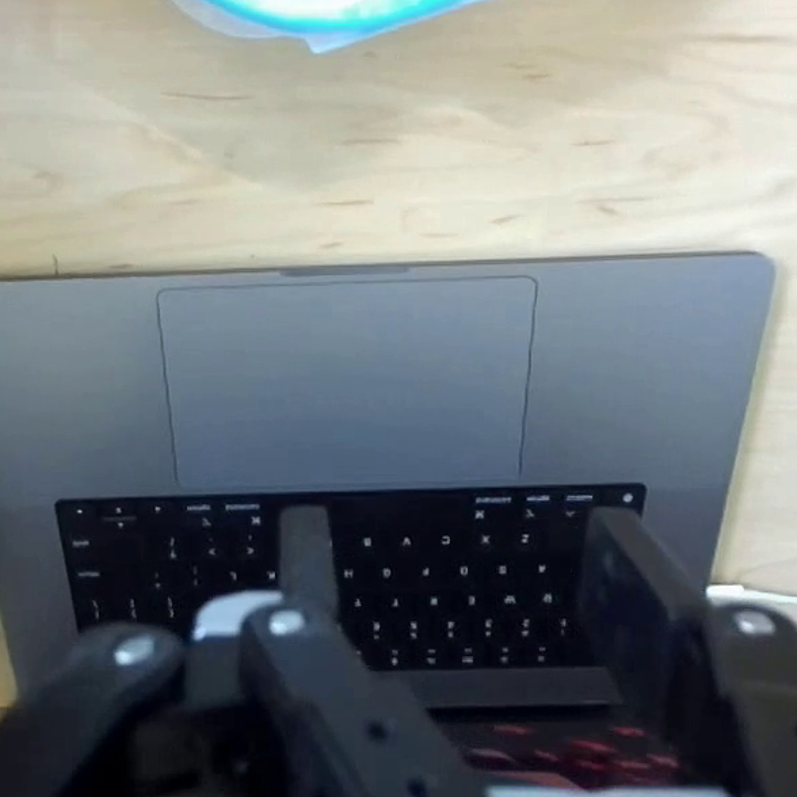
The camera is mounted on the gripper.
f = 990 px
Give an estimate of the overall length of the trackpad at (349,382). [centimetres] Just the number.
15.8
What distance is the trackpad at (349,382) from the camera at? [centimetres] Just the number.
44.1
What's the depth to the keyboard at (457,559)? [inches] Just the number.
19.2
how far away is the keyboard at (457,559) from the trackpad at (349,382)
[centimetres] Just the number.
11.0
